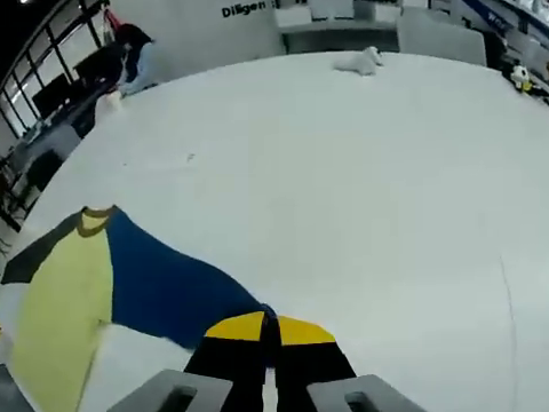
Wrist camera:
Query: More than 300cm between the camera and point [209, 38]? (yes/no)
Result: No.
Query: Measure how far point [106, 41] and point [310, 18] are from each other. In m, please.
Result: Around 2.075m.
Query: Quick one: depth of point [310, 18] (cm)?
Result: About 143.0cm.
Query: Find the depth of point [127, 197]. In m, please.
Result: 0.414m.
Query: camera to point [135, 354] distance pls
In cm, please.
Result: The depth is 22.0cm.
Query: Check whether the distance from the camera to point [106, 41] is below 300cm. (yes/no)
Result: Yes.
